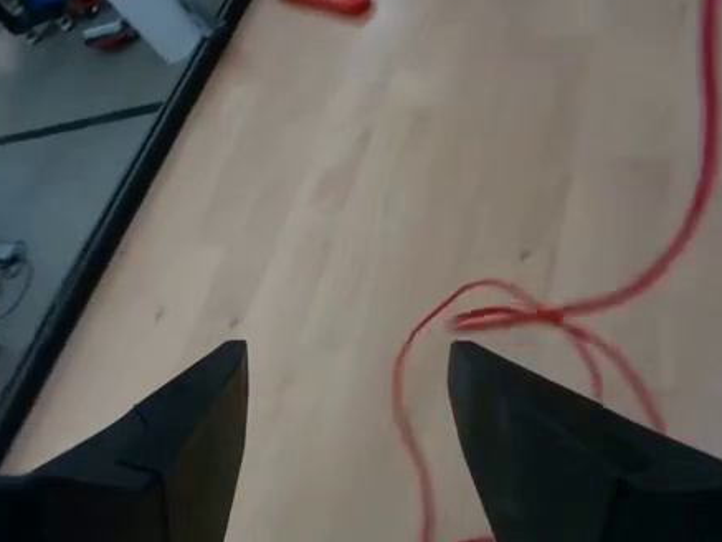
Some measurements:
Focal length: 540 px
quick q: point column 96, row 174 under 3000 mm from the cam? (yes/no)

Yes.

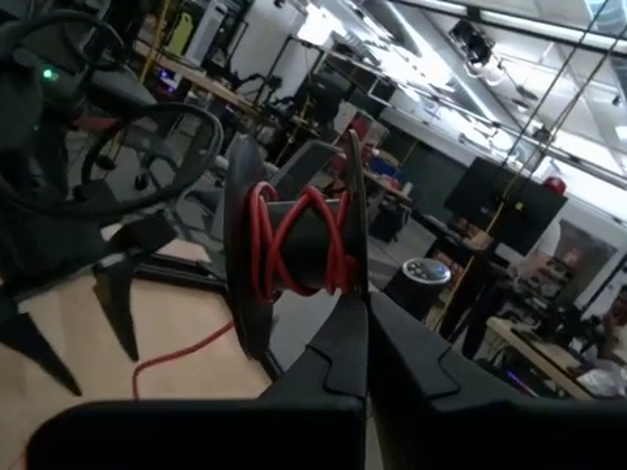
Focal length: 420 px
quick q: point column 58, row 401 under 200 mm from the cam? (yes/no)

No.

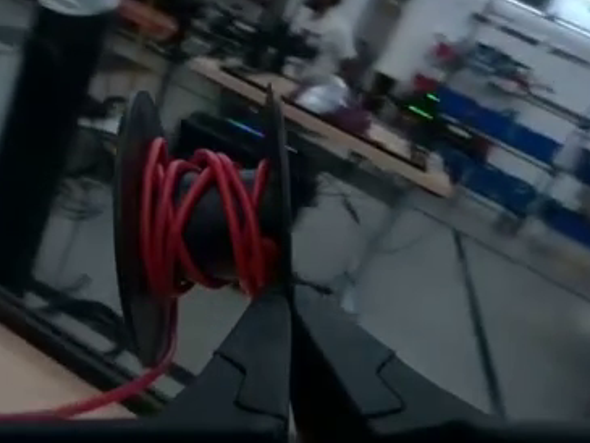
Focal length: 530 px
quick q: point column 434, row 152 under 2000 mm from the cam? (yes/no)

No.

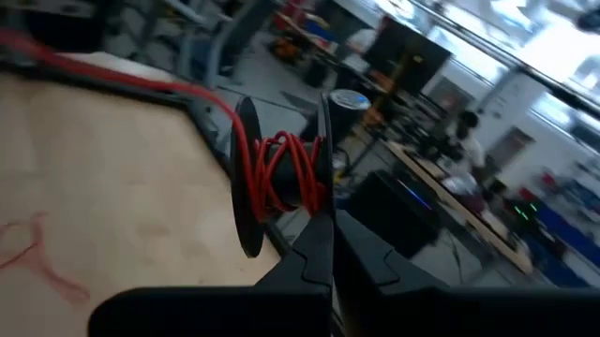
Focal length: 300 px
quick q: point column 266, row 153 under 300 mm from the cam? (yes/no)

Yes.

